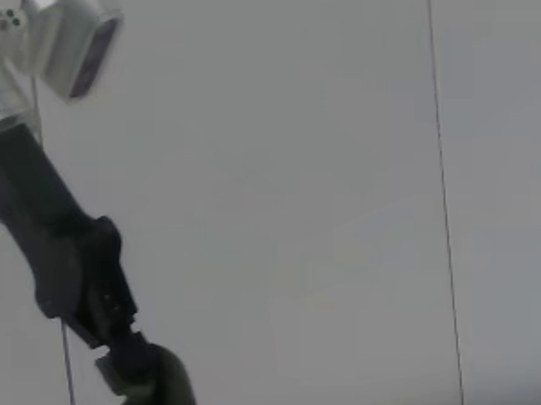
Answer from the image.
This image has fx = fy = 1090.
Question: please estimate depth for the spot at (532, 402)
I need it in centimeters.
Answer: 110.4 centimeters

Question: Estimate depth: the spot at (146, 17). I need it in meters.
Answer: 0.930 meters

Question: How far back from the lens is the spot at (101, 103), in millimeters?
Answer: 908 millimeters

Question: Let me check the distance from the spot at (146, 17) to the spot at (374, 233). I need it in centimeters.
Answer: 28.9 centimeters

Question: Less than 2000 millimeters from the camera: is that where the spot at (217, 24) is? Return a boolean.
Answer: true

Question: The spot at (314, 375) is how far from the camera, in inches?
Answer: 39.0 inches

